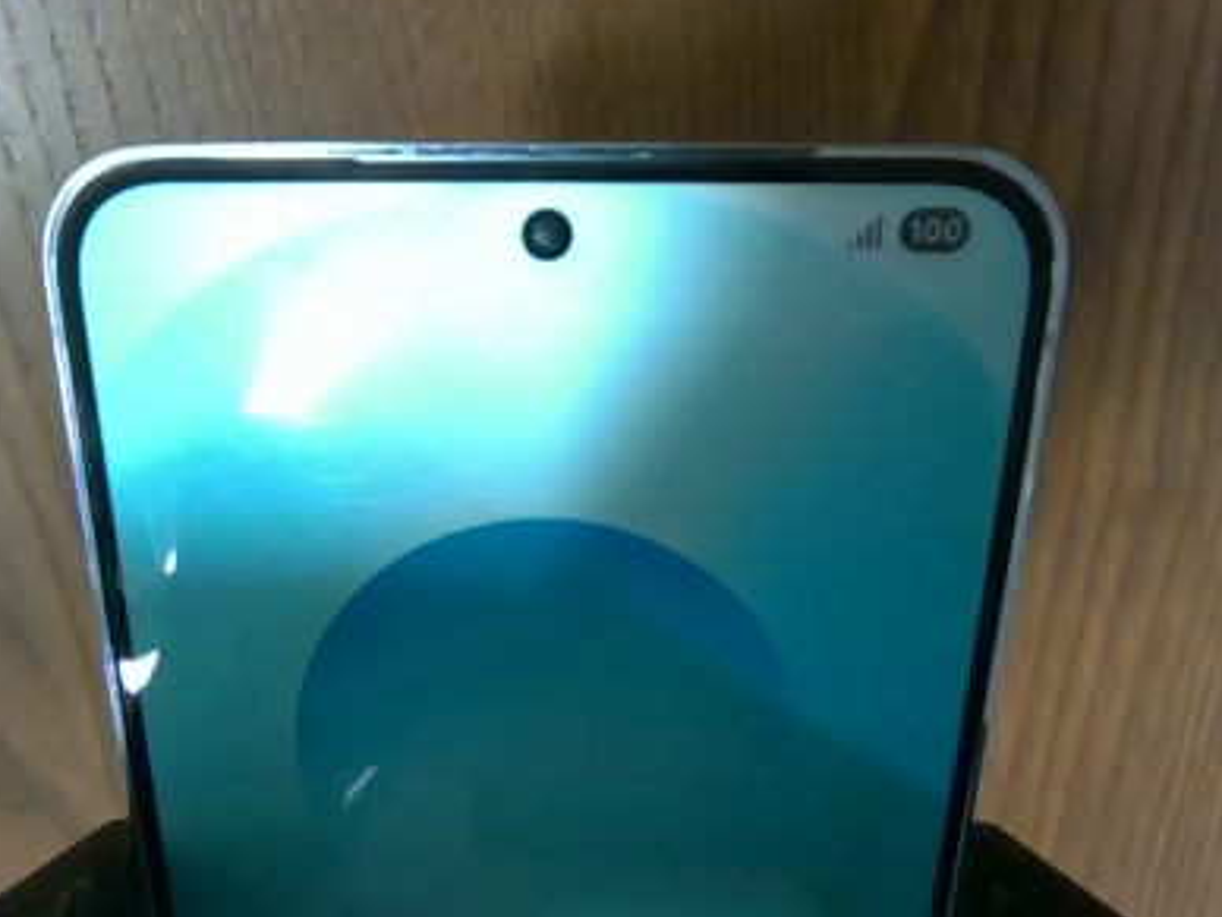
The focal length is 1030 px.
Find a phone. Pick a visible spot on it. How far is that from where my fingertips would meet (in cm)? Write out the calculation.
Where the fingertips would meet: at (526, 890), depth: about 9.5 cm
Phone: at (552, 420), depth: about 7.4 cm
Ahead = object depth - fingertip depth = 7.4 - 9.5 = -2.1 cm
Right of the fingertips: about 0.2 cm
Down from the fingertips: about -4.1 cm
Distance = sqrt(ahead^2 + right^2 + down^2) = sqrt((-2.1)^2 + 0.2^2 + (-4.1)^2) = 4.6 cm
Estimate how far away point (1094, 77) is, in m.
0.194
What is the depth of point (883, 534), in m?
0.076
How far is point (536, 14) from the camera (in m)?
0.170
